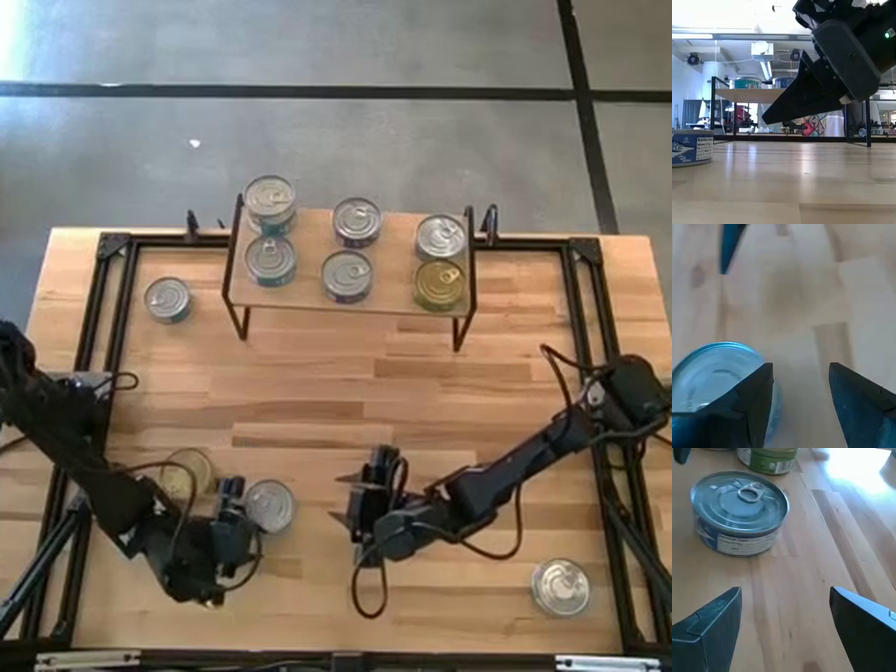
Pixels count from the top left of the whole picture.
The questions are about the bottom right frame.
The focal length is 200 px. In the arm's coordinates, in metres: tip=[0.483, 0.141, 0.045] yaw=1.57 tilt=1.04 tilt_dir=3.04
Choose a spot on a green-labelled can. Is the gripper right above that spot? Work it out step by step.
Green-labelled can: pixel (766, 457)
Where the gripper would land: (772, 628)
Gap right in the image ~ -0.012 m
Gap up in the image ~ 0.207 m
Image right, in the arm's axes = (cos(yaw), sin(yaw)) = (cos(1.57), sin(1.57)) = (0.001, 1.000)
Image up, in the arm's axes = (-sin(yaw), cos(yaw)) = (-1.000, 0.001)
Move = gap right * image right + gap up * image up = -0.012 * (0.001, 1.000) + 0.207 * (-1.000, 0.001) = (-0.207, -0.012) m
New position = tip + move = (0.483, 0.141) + (-0.207, -0.012) = (0.276, 0.129) m
Distance to move = sqrt((-0.207)**2 + (-0.012)**2) = 0.207 m
Lined up (within 0.02 m)? 0.207 >= 0.02, so no
